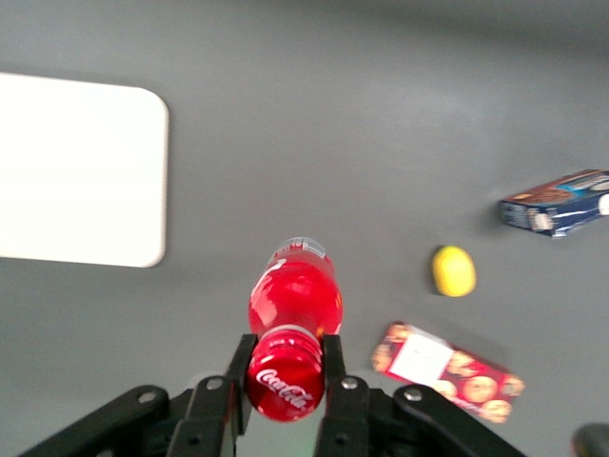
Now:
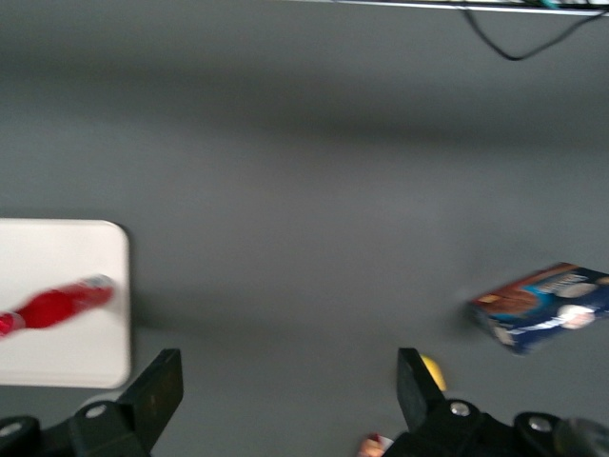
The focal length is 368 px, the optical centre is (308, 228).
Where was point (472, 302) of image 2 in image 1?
[506, 200]
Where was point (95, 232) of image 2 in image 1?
[133, 101]
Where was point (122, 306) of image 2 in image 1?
[161, 184]
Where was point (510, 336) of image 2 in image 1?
[553, 219]
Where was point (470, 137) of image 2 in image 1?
[524, 37]
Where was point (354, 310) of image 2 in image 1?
[394, 202]
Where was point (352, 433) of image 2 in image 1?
[380, 320]
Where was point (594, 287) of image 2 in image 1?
out of view
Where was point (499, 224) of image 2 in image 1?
[538, 128]
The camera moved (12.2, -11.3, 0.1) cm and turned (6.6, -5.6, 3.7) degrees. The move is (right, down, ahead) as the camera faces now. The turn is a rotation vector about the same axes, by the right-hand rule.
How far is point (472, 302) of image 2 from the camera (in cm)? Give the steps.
In image 1: (506, 200)
Lens distortion: small
With the camera's turn undone = (506, 200) rotated by (-6.6, 5.6, -3.7) degrees = (553, 227)
Shift in x = 553 - 472 = 81 px
Pixels from centre = 553 - 308 = 245 px
Depth = (focal length * move right - pixels from centre * move ahead) / shift = (368 * 12.2 - 245 * 0.1) / 81 = (4489.6 - 24.5) / 81 = 4465.1 / 81 = 55.1 cm
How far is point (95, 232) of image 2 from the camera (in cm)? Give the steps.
In image 1: (133, 101)
Lens distortion: small
With the camera's turn undone = (133, 101) rotated by (-6.6, 5.6, -3.7) degrees = (174, 160)
Shift in x = 174 - 95 = 79 px
Pixels from centre = 174 - 308 = -134 px
Depth = (focal length * move right - pixels from centre * move ahead) / shift = (368 * 12.2 - (-134) * 0.1) / 79 = (4489.6 - (-13.4)) / 79 = 4503 / 79 = 57.0 cm
